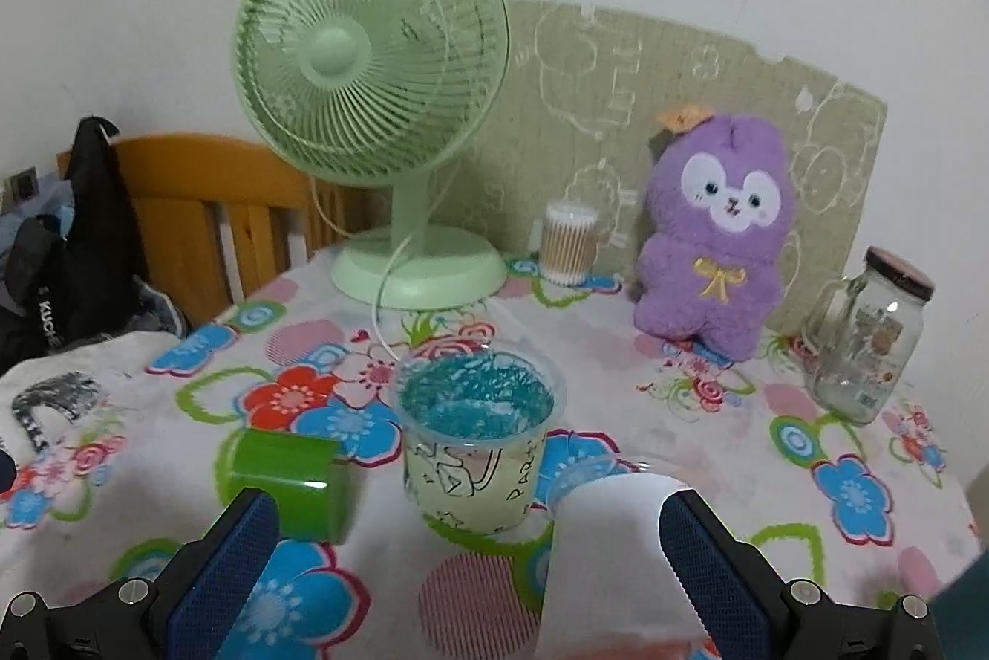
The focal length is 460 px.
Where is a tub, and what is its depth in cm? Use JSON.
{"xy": [472, 443], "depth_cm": 17.3}
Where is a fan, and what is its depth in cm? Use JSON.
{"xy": [372, 79], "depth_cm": 25.1}
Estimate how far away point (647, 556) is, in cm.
14.3
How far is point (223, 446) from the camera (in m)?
0.247
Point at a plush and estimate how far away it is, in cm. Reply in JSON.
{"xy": [716, 235], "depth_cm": 32.2}
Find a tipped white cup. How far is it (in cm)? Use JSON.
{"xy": [612, 573], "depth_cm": 14.3}
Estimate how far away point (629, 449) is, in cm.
27.1
